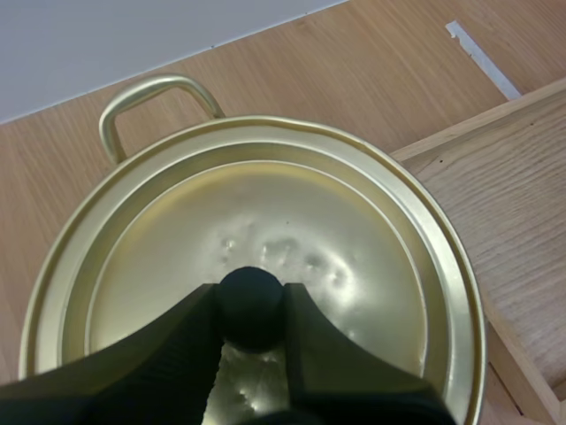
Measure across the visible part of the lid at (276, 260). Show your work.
Physical span ≈ 16.9 cm
Edges: (59, 237), (474, 281)
Apparent span = √((474 − 59)² + (281 − 237)²) = 417 px
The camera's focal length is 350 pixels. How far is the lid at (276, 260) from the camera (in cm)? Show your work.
Distance = focal length × physical span / apparent span = 350 × 16.9 / 417 = 14.2 cm
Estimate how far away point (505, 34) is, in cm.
27.9
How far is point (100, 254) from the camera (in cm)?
14.2
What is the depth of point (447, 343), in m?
0.13
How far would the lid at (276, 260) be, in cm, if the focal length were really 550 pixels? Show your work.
Distance = focal length × physical span / apparent span = 550 × 16.9 / 417 = 22.3 cm
